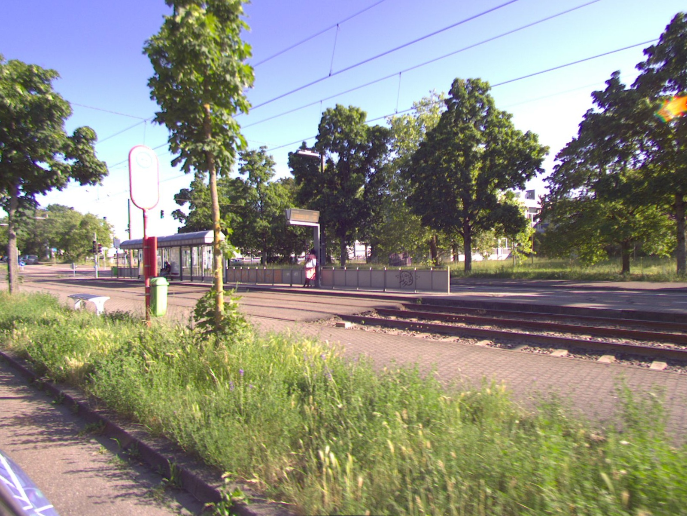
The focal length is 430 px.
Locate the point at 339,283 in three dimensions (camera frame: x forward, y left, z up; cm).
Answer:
(1860, 18, -106)

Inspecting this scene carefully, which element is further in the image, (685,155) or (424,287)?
(685,155)

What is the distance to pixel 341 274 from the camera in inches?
726

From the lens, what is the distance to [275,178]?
149ft

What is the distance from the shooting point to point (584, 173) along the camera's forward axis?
24315mm

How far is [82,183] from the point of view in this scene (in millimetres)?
13234

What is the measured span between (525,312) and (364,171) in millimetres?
27311

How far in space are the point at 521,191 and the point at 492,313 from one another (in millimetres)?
18875

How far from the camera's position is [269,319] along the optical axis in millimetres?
10721

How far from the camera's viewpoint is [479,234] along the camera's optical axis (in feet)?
98.4

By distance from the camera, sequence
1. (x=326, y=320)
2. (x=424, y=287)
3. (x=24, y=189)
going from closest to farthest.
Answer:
(x=326, y=320)
(x=24, y=189)
(x=424, y=287)

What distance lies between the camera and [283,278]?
21198mm

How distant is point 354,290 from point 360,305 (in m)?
5.30

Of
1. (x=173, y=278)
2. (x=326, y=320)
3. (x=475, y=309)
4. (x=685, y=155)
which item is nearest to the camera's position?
(x=326, y=320)

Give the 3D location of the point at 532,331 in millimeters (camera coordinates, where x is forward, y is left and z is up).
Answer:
(8909, -3944, -1488)

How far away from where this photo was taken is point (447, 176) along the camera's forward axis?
26.5 meters

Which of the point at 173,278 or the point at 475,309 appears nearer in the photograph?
the point at 475,309

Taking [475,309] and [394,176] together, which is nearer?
[475,309]

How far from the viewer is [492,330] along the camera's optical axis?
9.15 m

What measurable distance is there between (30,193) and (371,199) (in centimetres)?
2991

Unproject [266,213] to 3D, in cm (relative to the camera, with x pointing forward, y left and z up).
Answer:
(4484, 798, 446)

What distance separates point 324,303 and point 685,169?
17.5 meters

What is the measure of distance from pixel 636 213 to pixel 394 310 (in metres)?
22.2
